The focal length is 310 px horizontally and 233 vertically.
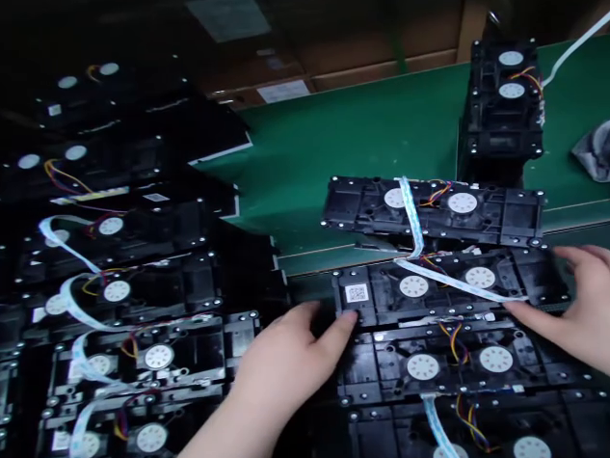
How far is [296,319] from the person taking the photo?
0.826ft

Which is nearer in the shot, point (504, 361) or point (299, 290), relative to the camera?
point (504, 361)

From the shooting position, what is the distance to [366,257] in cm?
44.6

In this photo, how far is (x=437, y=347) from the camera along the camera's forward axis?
8.72 inches

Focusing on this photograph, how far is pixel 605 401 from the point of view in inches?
6.81

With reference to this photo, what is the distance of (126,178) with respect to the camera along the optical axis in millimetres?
432

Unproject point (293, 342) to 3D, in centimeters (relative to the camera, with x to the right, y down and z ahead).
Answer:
(-0.8, 11.0, 22.6)

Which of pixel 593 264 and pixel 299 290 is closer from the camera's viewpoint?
pixel 593 264

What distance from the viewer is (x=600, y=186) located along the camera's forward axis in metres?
0.351

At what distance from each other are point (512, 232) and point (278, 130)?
19.20 inches

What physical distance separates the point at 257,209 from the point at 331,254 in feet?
0.526

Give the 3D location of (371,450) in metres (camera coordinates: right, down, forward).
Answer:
(0.050, 0.239, 0.226)

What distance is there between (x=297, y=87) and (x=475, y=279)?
0.676m

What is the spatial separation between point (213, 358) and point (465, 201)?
29.7cm

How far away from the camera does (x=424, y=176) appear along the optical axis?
1.467 feet

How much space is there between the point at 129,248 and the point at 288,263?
0.193 metres

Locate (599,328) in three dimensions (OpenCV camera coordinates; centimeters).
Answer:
(19.1, 8.6, 15.1)

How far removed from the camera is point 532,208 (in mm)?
240

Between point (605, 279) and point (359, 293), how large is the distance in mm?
200

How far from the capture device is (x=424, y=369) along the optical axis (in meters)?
0.205
